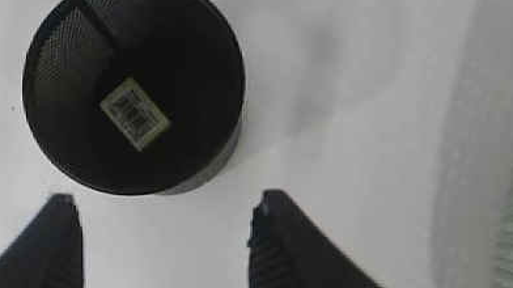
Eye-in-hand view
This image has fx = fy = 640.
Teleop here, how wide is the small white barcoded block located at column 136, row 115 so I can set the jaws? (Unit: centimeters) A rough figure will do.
Around 2cm.
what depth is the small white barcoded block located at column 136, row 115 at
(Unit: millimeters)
Around 327mm.
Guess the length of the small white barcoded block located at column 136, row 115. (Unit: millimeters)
Around 34mm.
